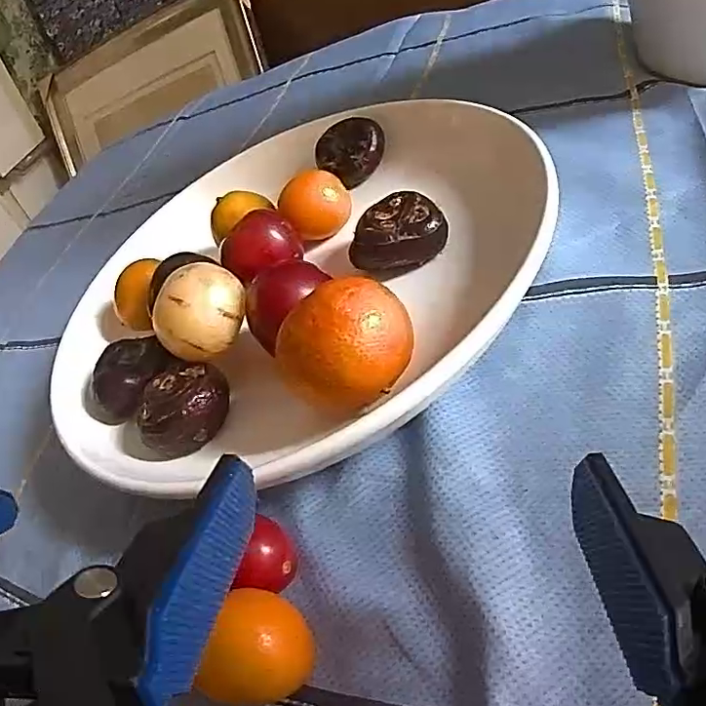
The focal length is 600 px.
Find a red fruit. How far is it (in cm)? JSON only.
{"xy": [278, 287], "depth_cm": 22.8}
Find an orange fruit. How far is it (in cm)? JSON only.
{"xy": [343, 344], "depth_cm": 18.6}
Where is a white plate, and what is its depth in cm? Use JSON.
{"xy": [473, 159], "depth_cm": 29.4}
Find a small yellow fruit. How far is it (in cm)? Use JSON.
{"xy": [235, 204], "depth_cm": 30.1}
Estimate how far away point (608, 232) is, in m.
0.251
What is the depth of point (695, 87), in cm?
31.3
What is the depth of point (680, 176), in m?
0.260
